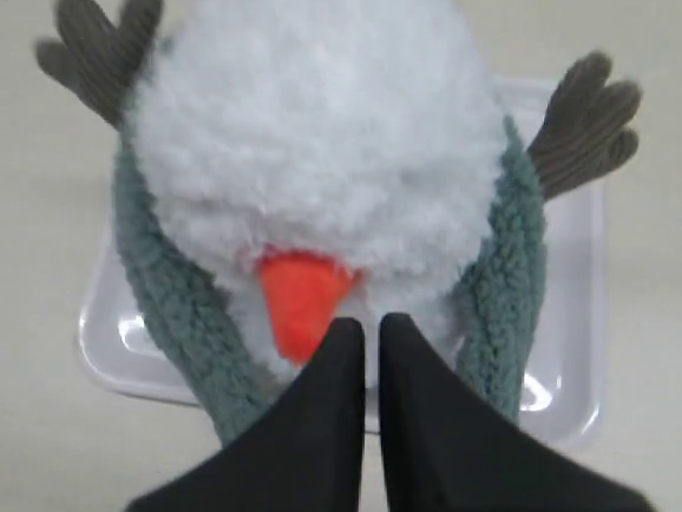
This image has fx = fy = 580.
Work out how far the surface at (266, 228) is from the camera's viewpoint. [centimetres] 15.7 centimetres
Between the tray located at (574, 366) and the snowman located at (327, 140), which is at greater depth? the tray
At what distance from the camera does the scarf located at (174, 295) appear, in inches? 7.8 inches
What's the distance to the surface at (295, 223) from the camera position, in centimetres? 15.2 centimetres
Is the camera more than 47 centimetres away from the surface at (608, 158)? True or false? false
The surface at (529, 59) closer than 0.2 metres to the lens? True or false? false
